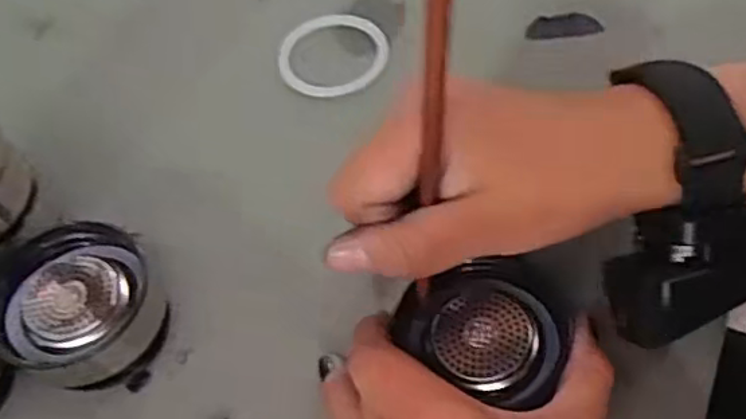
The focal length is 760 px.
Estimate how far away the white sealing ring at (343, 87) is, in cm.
38.2
